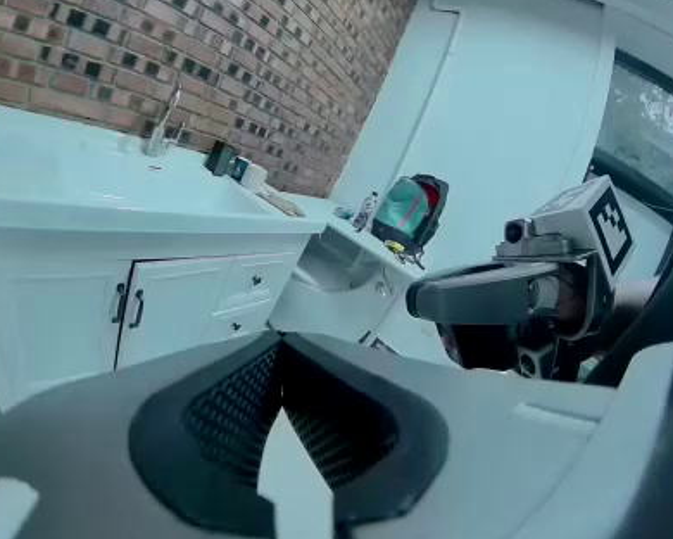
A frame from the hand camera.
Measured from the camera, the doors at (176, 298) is 24 inches away.
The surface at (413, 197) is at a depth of 50 inches.
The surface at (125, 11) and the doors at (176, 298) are 33 inches apart.
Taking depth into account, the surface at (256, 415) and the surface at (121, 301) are 23 inches apart.
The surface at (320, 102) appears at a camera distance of 48 inches.
